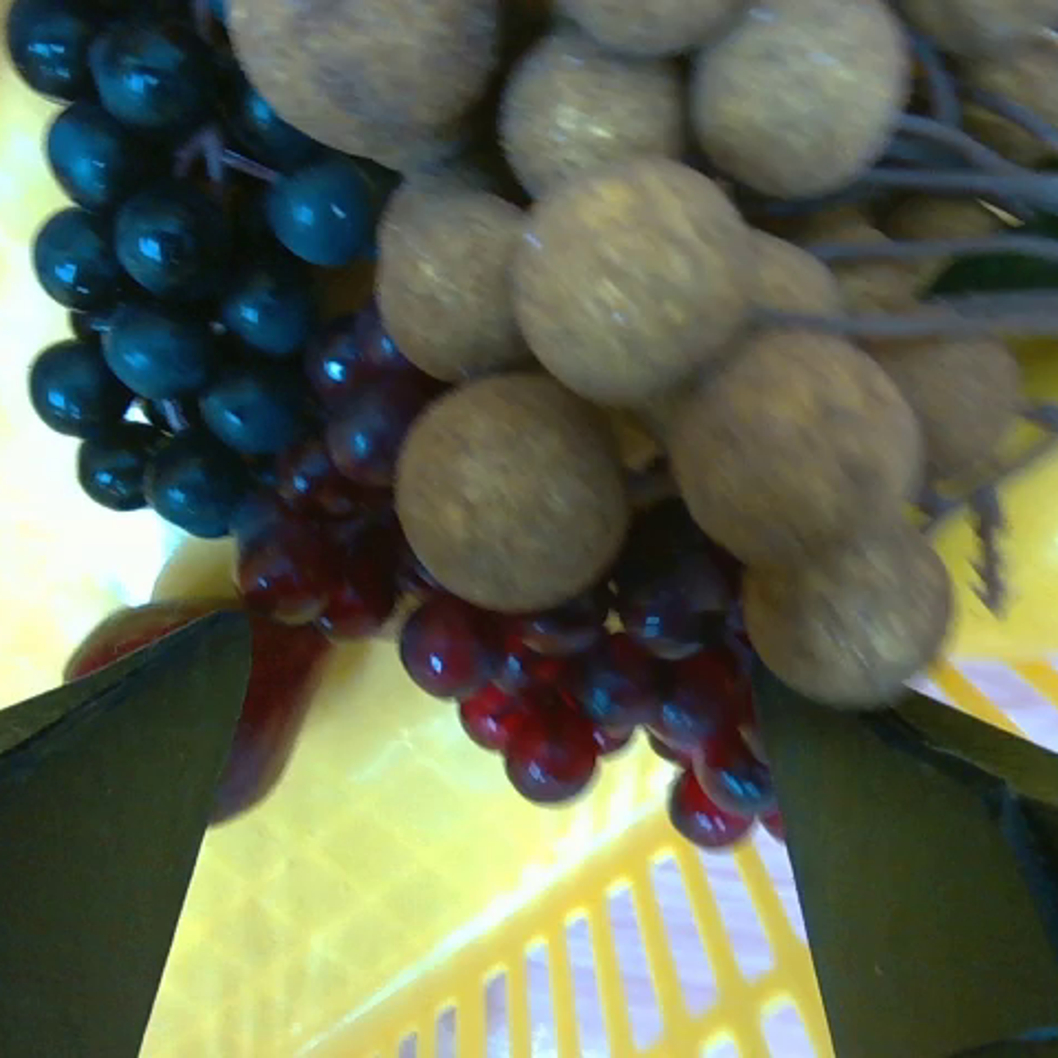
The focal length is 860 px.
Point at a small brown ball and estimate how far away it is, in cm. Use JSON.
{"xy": [512, 505], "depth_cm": 9.9}
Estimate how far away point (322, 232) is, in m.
0.137
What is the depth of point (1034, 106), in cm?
11.0
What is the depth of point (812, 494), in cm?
8.7
